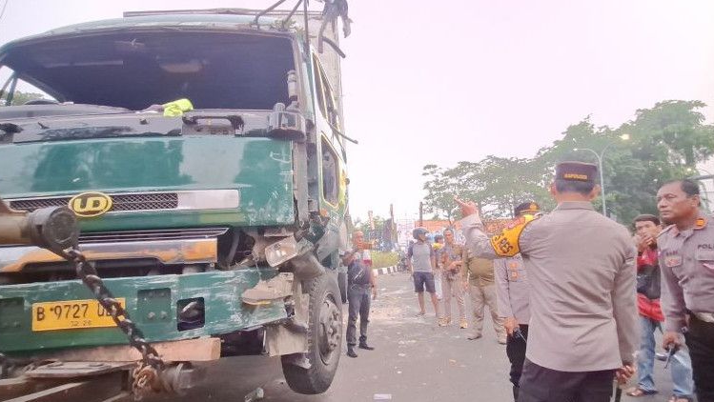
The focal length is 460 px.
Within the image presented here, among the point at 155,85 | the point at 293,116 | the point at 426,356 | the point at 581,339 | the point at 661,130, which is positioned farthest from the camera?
the point at 661,130

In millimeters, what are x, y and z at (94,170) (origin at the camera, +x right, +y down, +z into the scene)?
(-1406, -161, 2475)

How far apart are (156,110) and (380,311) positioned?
7970 mm

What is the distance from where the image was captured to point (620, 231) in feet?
7.04

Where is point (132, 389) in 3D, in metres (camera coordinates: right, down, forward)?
(-1.02, 0.86, 2.11)

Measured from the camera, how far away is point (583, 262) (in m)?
2.07

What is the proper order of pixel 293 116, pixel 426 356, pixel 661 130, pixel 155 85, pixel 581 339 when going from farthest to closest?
pixel 661 130, pixel 426 356, pixel 155 85, pixel 293 116, pixel 581 339

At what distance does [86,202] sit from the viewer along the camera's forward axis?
2428 millimetres

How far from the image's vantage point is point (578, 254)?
208 centimetres

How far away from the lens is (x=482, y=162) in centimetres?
4054

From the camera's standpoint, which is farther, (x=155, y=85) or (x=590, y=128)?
(x=590, y=128)

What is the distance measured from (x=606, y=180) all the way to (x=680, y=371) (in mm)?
30646

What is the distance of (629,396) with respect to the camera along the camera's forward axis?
3982 millimetres

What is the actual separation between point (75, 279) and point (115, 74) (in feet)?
5.90

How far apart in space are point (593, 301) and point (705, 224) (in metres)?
1.42

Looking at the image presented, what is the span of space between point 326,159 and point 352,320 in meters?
3.00

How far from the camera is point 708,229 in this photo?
9.32ft

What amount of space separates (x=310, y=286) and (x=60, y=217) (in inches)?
74.1

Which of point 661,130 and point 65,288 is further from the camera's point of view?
point 661,130

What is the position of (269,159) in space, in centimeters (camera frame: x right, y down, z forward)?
(-49, -23, 259)

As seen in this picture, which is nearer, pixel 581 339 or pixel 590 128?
pixel 581 339

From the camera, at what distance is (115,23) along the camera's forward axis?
10.7ft

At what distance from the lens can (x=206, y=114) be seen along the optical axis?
8.47ft
